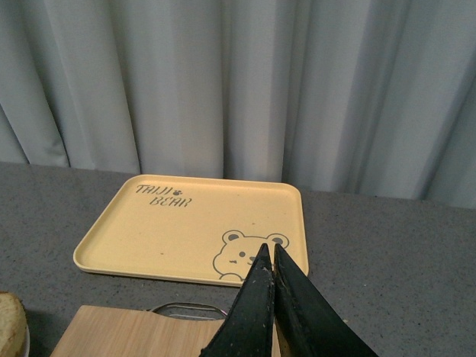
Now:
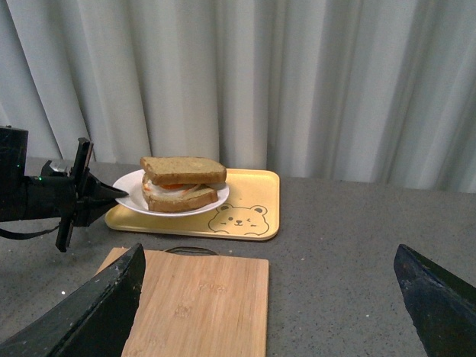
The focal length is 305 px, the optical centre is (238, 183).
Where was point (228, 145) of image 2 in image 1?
[235, 151]
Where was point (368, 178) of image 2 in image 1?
[409, 194]
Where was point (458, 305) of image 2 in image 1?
on the gripper
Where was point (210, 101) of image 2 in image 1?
[213, 97]
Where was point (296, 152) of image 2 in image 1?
[320, 161]
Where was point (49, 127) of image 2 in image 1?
[11, 128]
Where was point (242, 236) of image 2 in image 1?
hidden
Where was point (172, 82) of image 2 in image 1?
[165, 72]
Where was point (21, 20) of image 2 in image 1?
out of view
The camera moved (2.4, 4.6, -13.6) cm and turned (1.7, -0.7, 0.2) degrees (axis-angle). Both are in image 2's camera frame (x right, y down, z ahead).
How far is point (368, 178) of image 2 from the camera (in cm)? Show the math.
Same point in image 1: (409, 194)
Lens distortion: small
Without the rotation = (409, 194) rotated by (-1.7, 0.7, -0.2) degrees = (414, 203)
Parallax in x = 414 - 368 = 46 px
Pixels from centre = 414 - 238 = 176 px
Depth = (focal length * move right - pixels from centre * move ahead) / parallax = (305 * 2.4 - 176 * (-13.6)) / 46 = (732 - (-2393.6)) / 46 = 3125.6 / 46 = 67.9 cm
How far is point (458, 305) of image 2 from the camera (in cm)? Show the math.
Same point in image 1: it moves with the camera, so can't triangulate
Estimated depth: about 7.3 cm
